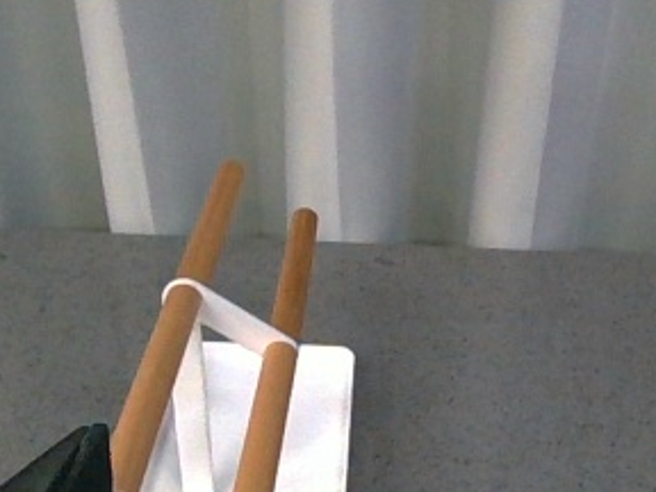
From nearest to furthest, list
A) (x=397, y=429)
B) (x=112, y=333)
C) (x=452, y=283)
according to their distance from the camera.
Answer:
1. (x=397, y=429)
2. (x=112, y=333)
3. (x=452, y=283)

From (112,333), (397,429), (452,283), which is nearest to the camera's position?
(397,429)

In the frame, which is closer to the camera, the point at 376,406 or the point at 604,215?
the point at 376,406

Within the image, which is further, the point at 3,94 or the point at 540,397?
the point at 3,94

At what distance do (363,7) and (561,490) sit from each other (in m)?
0.336

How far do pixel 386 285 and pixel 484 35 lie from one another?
0.190 meters

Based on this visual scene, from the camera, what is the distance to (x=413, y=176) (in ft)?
2.323

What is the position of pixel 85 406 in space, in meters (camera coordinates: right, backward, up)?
(-0.142, -0.542, -0.095)

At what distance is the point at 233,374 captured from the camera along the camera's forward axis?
0.557 meters

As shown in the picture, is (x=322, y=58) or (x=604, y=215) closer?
(x=322, y=58)

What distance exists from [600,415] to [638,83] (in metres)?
0.262

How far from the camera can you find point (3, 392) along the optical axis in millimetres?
553

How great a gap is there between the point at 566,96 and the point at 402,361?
22.3cm

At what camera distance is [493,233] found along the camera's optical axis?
27.74 inches

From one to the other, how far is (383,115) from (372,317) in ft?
0.494

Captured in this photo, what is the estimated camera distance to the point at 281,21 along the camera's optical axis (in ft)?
2.108

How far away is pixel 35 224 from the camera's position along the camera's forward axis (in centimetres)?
76.7

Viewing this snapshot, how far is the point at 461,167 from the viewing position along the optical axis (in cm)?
69.4

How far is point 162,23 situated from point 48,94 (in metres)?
0.120

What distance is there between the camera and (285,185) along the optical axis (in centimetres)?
71.6

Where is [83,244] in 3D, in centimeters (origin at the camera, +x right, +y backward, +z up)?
(-18.5, -70.7, 0.0)

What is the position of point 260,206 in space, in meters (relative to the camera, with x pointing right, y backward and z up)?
(-0.053, -0.739, 0.032)

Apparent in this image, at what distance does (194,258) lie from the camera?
1.372ft
